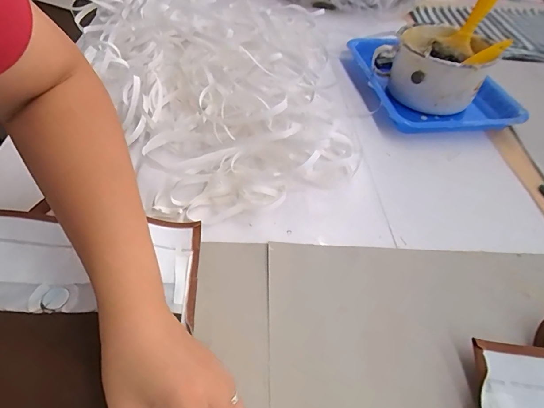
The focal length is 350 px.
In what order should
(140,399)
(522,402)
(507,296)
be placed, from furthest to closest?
1. (507,296)
2. (522,402)
3. (140,399)

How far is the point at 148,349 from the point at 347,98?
1.664 feet

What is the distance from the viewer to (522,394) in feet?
0.876

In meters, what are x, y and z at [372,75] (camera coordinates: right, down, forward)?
(0.174, -0.224, 0.608)

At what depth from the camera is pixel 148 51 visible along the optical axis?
564 mm

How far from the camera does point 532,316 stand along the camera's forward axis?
0.320 m

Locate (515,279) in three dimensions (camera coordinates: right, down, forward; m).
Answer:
(0.242, 0.076, 0.348)

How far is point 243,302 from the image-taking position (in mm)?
329

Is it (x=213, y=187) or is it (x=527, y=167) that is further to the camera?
(x=527, y=167)

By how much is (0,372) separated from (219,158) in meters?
0.266

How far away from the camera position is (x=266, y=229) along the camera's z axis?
0.382 metres

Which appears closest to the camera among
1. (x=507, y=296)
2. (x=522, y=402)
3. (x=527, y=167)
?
(x=522, y=402)

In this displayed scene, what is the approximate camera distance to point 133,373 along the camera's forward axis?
0.688 ft

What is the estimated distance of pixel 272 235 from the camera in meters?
0.382

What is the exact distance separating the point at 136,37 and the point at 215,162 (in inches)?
11.36

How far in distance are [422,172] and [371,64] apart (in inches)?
9.79

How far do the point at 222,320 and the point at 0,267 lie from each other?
7.81 inches

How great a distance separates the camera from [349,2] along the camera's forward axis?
2.712 feet

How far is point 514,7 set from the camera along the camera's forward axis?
2.514ft

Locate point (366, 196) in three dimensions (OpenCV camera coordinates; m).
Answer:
(0.117, -0.009, 0.432)

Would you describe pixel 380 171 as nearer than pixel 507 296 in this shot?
No

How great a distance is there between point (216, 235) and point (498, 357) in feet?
0.909
